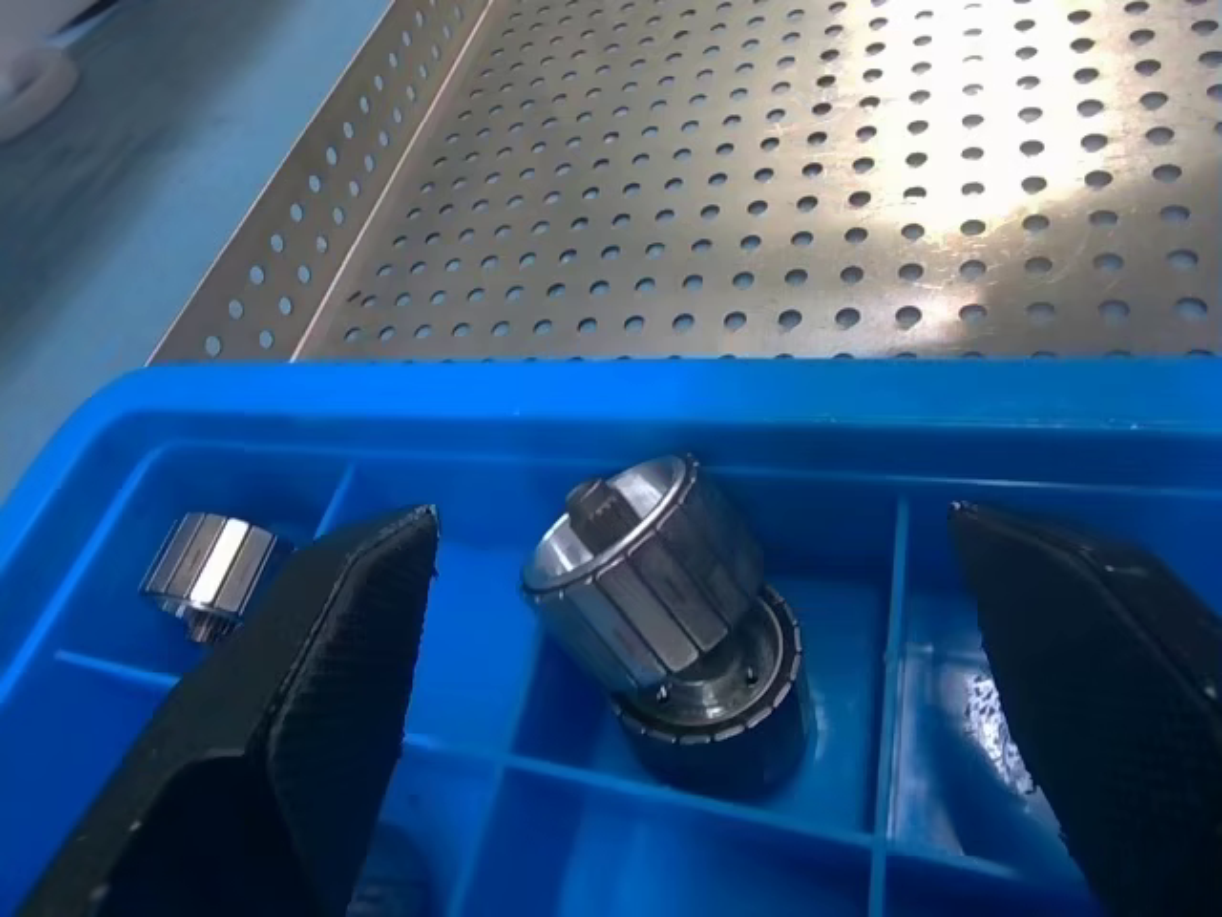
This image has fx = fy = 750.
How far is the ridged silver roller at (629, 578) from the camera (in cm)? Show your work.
Physical size ≈ 3.4 cm
Edge pixels: (554, 637), (726, 505)
Size in pixels = √((726 − 554)² + (637 − 505)²) = 217 px
Depth = focal length × physical size ÷ size in pixels = 750 × 3.4 ÷ 217 = 11.8 cm
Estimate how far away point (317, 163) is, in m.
0.267
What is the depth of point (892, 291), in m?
0.195
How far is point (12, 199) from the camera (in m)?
0.389
